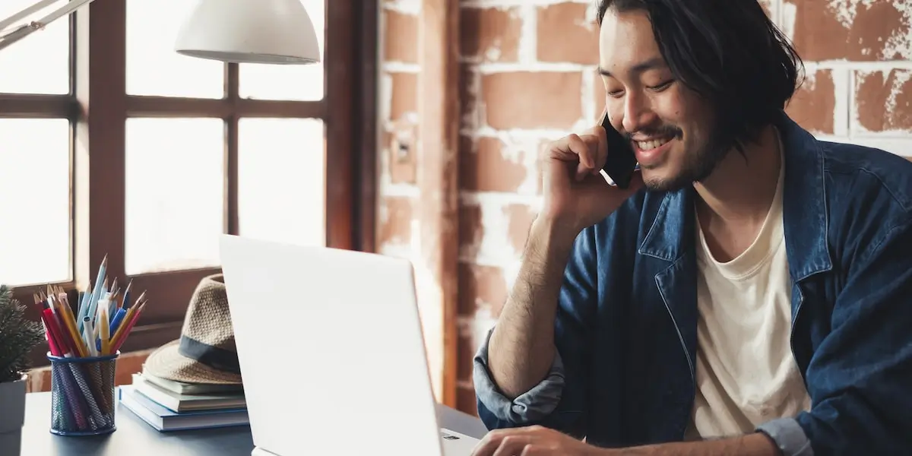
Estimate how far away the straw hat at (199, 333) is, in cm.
248.3
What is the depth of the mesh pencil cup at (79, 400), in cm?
239.3
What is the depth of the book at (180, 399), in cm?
245.0
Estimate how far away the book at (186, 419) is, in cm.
245.0
